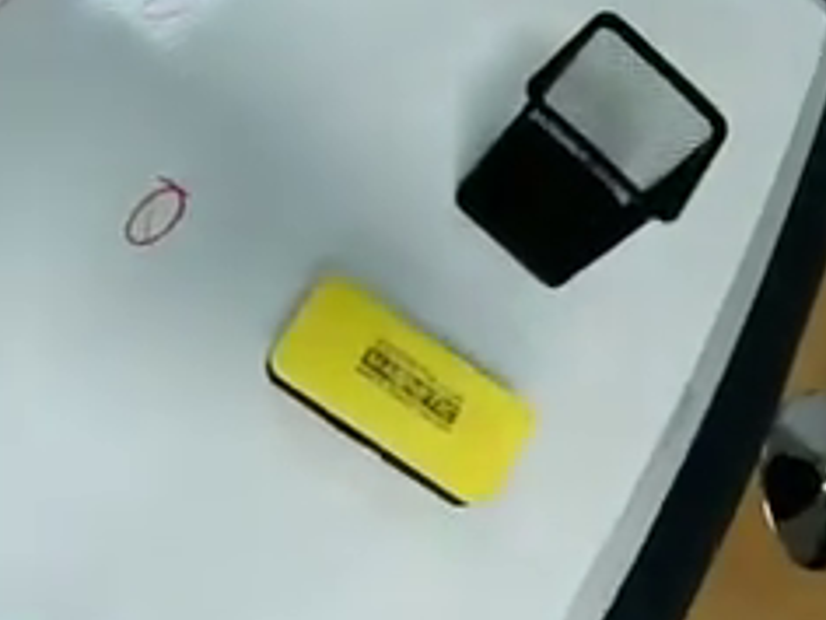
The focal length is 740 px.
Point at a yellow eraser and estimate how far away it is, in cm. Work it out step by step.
Location: (348, 359)
Endpoints: (295, 320), (509, 466)
Apparent span = √((509 − 295)² + (466 − 320)²) = 259 px
Physical span ≈ 10.7 cm
Depth = focal length × physical span ÷ apparent span = 740 × 10.7 ÷ 259 = 30.6 cm
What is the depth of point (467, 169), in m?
0.370
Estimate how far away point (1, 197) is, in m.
0.284
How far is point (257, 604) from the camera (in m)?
0.282
